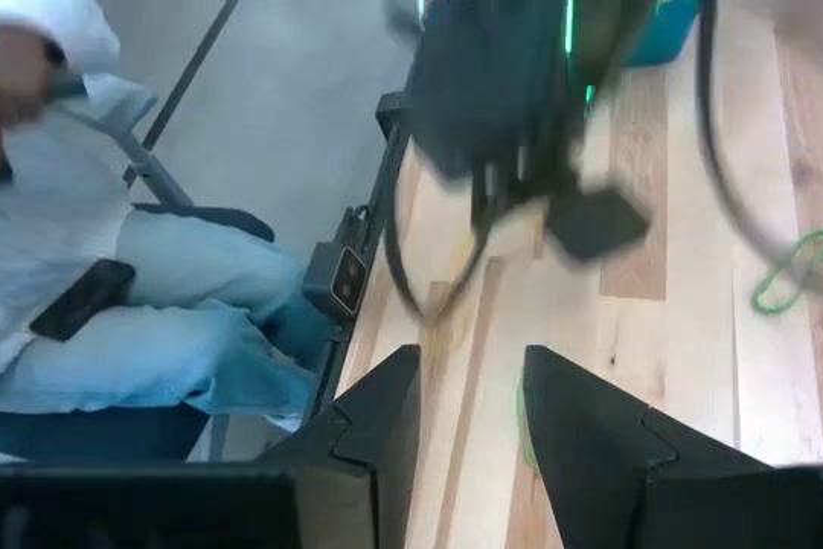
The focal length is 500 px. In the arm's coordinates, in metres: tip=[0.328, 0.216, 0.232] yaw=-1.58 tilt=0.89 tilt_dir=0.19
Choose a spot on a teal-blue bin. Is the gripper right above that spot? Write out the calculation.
Teal-blue bin: at (663, 37)
Where the gripper would land: (530, 486)
Error right in the picture: about 0.150 m
Error up in the picture: about 0.355 m
Picture right, in the arm's axes = (cos(yaw), sin(yaw)) = (cos(-1.58), sin(-1.58)) = (-0.009, -1.000)
Picture up, in the arm's axes = (-sin(yaw), cos(yaw)) = (1.000, -0.009)
Move = error right * picture right + error up * picture up = 0.150 * (-0.009, -1.000) + 0.355 * (1.000, -0.009) = (0.354, -0.153) m
New position = tip + move = (0.328, 0.216) + (0.354, -0.153) = (0.682, 0.063) m
Length of the move = sqrt(0.354^2 + (-0.153)^2) = 0.386 m
Lined up (within 0.02 m)? 0.386 >= 0.02, so no
